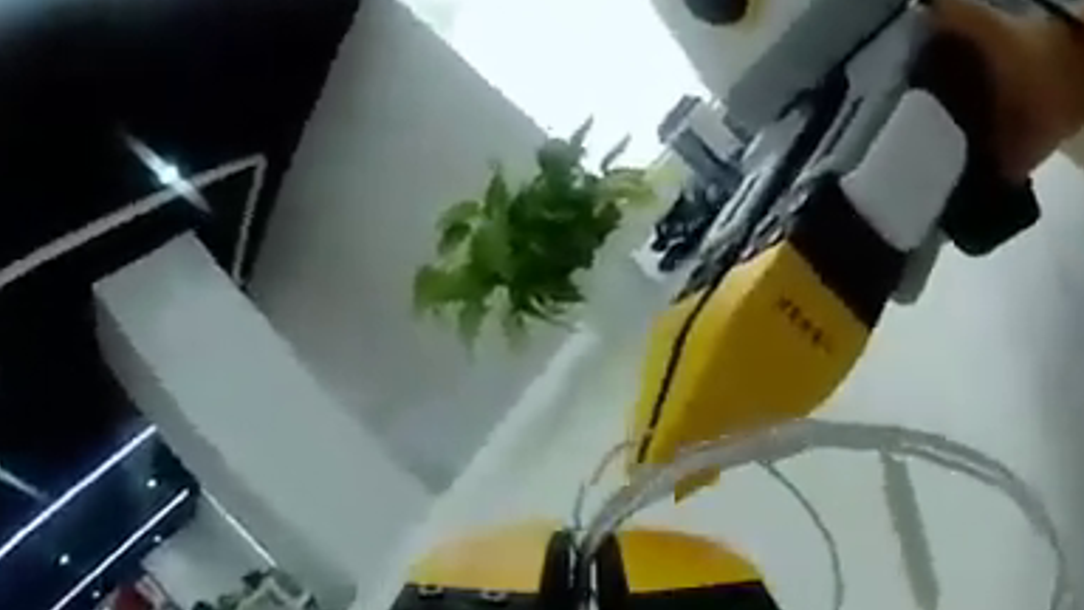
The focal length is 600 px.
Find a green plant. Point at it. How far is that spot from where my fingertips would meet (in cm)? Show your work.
Where the fingertips would meet: pixel (557, 480), depth: about 12.4 cm
Green plant: pixel (518, 244), depth: about 87.3 cm
Forward = object depth - fingertip depth = 87.3 - 12.4 = 74.9 cm
Right of the fingertips: about -7.2 cm
Down from the fingertips: about -5.9 cm
Straight-line distance = sqrt(forward^2 + right^2 + down^2) = sqrt(74.9^2 + (-7.2)^2 + (-5.9)^2) = 75.5 cm
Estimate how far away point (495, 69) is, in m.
2.470
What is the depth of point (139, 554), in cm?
348.2
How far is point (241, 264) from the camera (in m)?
3.480
